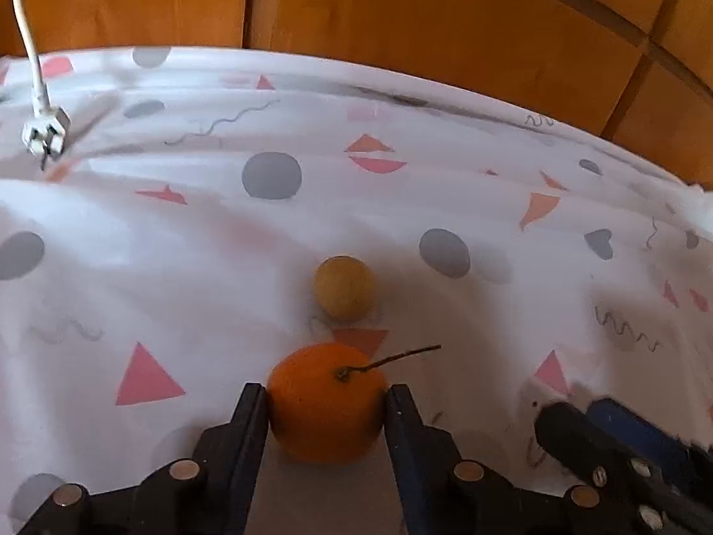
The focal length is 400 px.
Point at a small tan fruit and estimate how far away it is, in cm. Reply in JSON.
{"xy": [342, 287], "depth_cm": 15.8}
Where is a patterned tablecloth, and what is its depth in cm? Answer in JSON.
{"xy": [199, 240], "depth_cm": 17.2}
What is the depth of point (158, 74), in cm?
25.6
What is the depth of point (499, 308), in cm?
18.8
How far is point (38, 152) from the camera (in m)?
0.196
